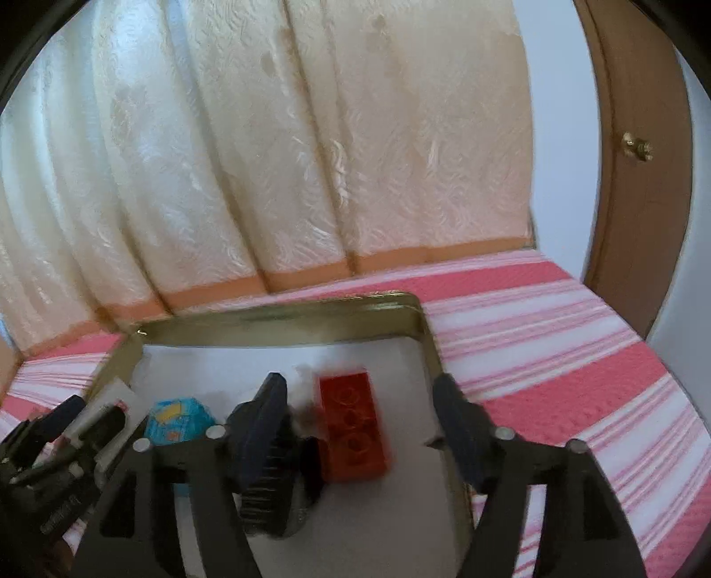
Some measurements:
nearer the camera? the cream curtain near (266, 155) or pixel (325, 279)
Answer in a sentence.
Depth-wise, of the cream curtain near (266, 155) and pixel (325, 279), the nearer is the cream curtain near (266, 155).

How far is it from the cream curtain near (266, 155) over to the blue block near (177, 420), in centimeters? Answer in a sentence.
Between the cream curtain near (266, 155) and the blue block near (177, 420), the distance is 24.0 cm.

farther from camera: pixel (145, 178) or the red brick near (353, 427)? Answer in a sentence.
Of pixel (145, 178) and the red brick near (353, 427), the one farther from the camera is pixel (145, 178).

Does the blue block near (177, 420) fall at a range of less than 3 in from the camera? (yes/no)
no

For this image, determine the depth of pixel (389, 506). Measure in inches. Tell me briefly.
Looking through the camera, pixel (389, 506) is about 4.5 in away.

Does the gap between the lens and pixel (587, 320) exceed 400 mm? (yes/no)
no

